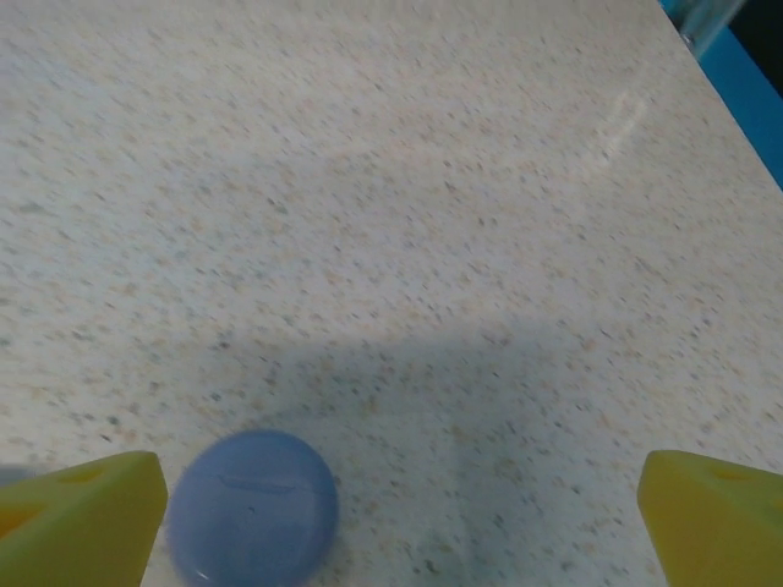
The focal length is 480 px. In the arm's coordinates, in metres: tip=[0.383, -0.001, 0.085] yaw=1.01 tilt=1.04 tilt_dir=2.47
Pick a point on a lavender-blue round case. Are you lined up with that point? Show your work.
Lavender-blue round case: pixel (251, 506)
Spot straight below the gripper: (358, 527)
Offset right in the image ≈ -0.033 m
Offset up in the image ≈ 0.002 m
Image right, in the arm's axes = (cos(yaw), sin(yaw)) = (cos(1.01), sin(1.01)) = (0.532, 0.847)
Image up, in the arm's axes = (-sin(yaw), cos(yaw)) = (-0.847, 0.532)
Move = offset right * image right + offset up * image up = -0.033 * (0.532, 0.847) + 0.002 * (-0.847, 0.532) = (-0.019, -0.027) m
Target = tip + move = (0.383, -0.001) + (-0.019, -0.027) = (0.364, -0.028) m
Distance to move = sqrt((-0.019)^2 + (-0.027)^2) = 0.033 m
Lined up (within 0.02 m)? 0.033 >= 0.02, so no
